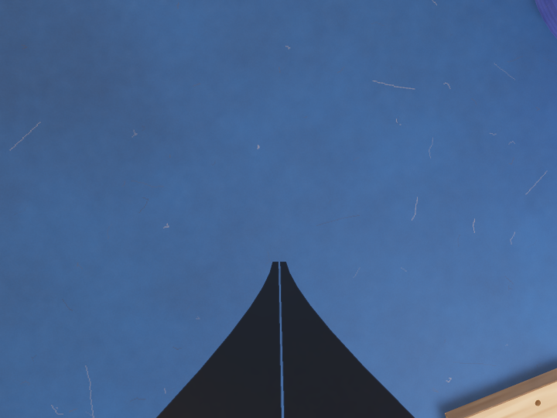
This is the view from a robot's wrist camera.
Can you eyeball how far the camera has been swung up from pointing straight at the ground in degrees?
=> About 6 degrees.
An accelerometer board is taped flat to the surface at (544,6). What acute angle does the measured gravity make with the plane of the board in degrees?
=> About 16 degrees.
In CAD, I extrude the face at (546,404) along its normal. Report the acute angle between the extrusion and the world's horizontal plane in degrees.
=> About 90 degrees.
